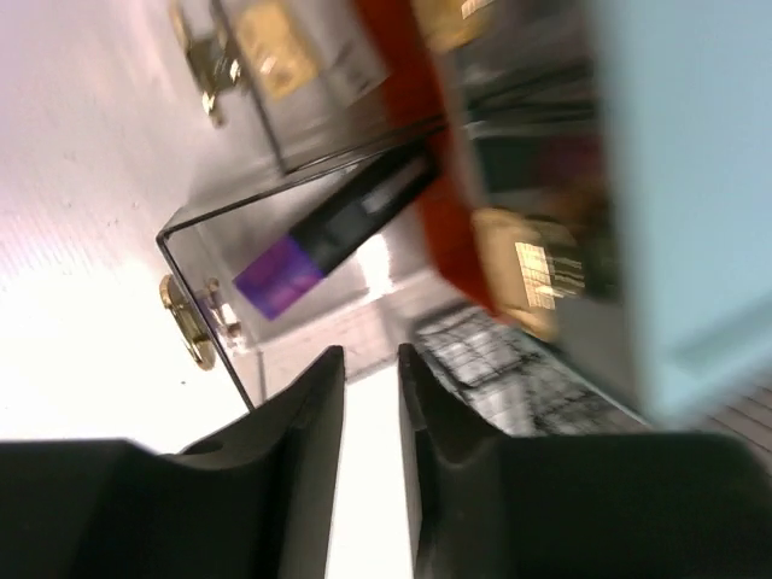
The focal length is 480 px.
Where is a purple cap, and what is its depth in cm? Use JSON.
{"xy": [282, 274], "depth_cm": 20.5}
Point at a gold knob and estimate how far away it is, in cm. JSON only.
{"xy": [191, 326], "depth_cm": 17.3}
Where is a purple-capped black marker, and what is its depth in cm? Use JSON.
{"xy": [376, 192], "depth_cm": 21.3}
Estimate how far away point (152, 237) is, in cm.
20.6
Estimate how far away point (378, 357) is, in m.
0.259
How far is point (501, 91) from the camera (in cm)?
12.3
